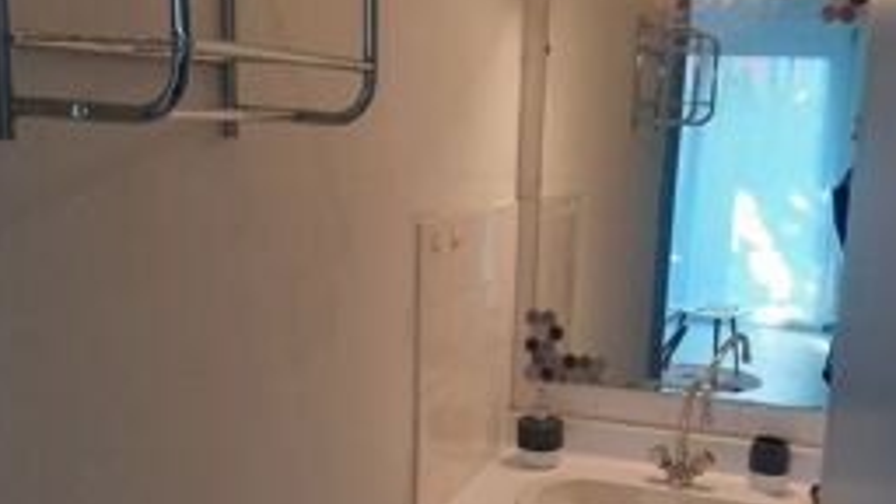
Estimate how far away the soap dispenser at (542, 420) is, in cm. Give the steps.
Opposite edges: (540, 383), (540, 468)
Real span ≈ 17.7 cm
Span in pixels = 468 − 383 = 85 px
Focal length ≈ 1170 px
Depth = focal length × real span / span in pixels = 1170 × 17.7 / 85 = 243.6 cm
